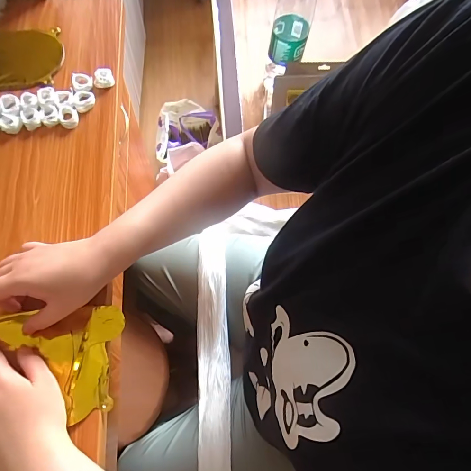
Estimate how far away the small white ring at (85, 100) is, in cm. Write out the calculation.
Edge pixels: (83, 90), (83, 113)
Physical span ≈ 3.4 cm
Span in the image = 113 - 90 = 23 px
Focal length ≈ 340 px
Distance = focal length × physical span / span in the image = 340 × 3.4 / 23 = 50.3 cm
